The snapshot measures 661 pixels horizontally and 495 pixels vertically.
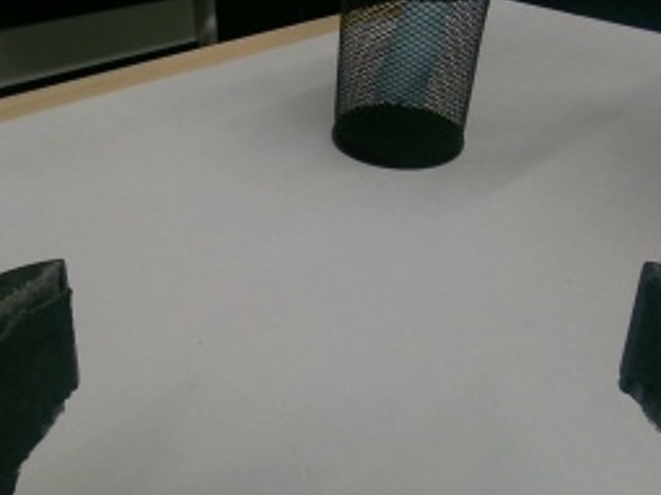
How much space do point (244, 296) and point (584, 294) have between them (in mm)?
147

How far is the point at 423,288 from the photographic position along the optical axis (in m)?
0.25

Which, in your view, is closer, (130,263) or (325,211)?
(130,263)

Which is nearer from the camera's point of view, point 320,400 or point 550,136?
point 320,400

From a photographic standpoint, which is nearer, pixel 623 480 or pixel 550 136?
pixel 623 480

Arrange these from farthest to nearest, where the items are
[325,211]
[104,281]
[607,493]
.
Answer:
1. [325,211]
2. [104,281]
3. [607,493]

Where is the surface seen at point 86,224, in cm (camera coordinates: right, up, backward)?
(-12.1, 1.2, -27.1)

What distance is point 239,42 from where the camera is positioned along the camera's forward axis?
0.58 m

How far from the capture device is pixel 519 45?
1.782 ft

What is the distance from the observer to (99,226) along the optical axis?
26.9 cm

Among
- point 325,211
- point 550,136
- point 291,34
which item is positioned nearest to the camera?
point 325,211

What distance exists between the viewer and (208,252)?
258 mm

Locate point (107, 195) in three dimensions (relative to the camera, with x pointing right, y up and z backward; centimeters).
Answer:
(-11.9, 2.8, -29.3)

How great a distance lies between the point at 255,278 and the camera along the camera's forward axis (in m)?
0.24

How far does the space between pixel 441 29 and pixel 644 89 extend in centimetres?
25.8

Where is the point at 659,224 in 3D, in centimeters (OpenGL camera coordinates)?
(17.0, 1.2, -30.1)

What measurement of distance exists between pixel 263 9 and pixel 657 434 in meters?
2.10

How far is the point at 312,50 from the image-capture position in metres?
0.51

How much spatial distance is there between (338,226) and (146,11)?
174.7 cm

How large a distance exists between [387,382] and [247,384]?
0.05m

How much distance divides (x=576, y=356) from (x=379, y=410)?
83mm

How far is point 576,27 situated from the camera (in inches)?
23.59

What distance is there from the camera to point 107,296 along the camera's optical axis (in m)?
0.23
